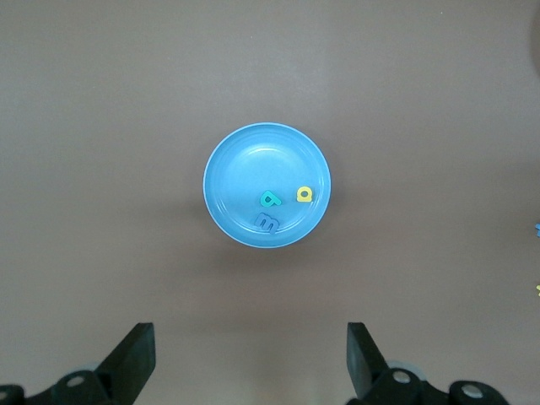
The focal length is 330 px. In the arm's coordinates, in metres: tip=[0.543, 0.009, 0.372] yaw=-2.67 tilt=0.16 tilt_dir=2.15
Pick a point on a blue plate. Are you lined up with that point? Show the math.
Blue plate: at (267, 173)
Going straight down, the gripper lands at: (261, 187)
Offset right in the picture ≈ 0.009 m
Offset up in the picture ≈ 0.022 m
Picture right, in the arm's axes = (cos(yaw), sin(yaw)) = (cos(-2.67), sin(-2.67)) = (-0.891, -0.454)
Picture up, in the arm's axes = (-sin(yaw), cos(yaw)) = (0.454, -0.891)
Move = offset right × picture right + offset up × picture up = 0.009 × (-0.891, -0.454) + 0.022 × (0.454, -0.891) = (0.002, -0.024) m
Goal = tip + move = (0.543, 0.009) + (0.002, -0.024) = (0.545, -0.015) m
Distance to move = √(0.002² + (-0.024)²) = 0.024 m
Lined up (within 0.02 m)? 0.024 ≥ 0.02, so no
